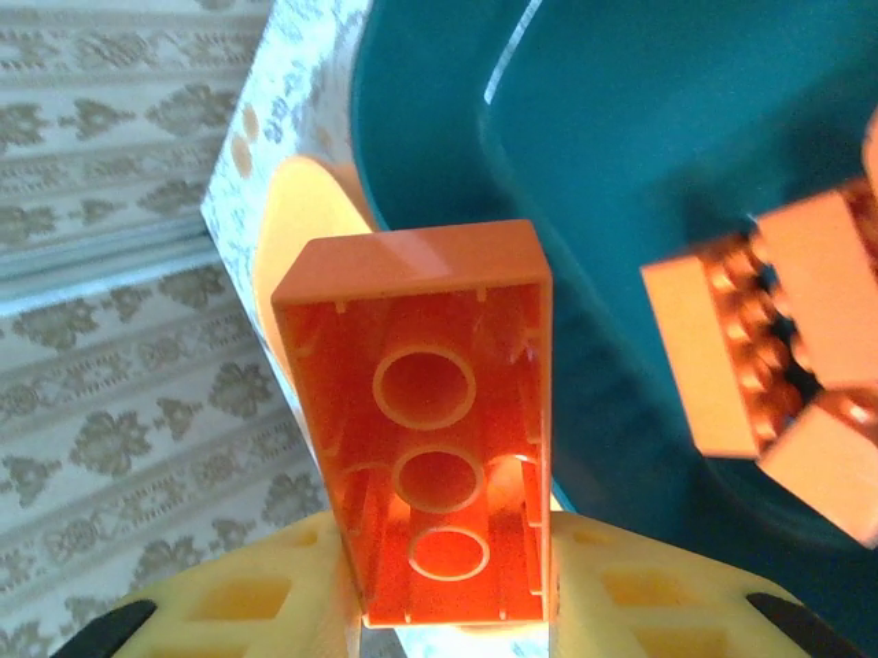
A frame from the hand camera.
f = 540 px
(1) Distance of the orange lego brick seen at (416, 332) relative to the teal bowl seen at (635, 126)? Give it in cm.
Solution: about 15.6 centimeters
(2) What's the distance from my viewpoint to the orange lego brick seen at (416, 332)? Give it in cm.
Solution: about 6.7 centimeters
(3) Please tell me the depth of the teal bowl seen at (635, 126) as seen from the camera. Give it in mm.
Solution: about 187 millimeters
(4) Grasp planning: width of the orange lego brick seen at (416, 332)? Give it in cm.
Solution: about 3.1 centimeters
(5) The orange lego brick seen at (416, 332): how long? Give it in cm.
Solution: about 6.3 centimeters
